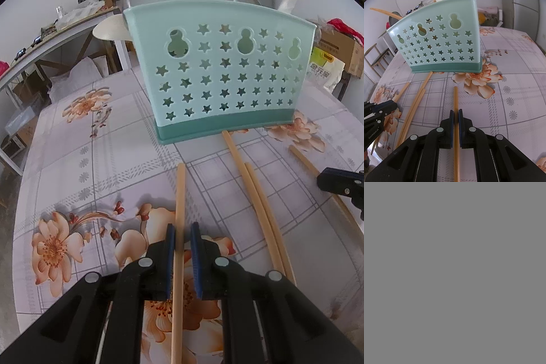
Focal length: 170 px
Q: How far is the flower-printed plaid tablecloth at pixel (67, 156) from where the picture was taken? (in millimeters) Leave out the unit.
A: 199
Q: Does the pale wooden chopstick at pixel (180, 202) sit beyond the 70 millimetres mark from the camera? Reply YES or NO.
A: YES.
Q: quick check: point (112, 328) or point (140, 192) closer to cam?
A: point (112, 328)
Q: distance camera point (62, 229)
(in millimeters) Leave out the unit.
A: 139
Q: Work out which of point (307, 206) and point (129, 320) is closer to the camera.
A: point (129, 320)
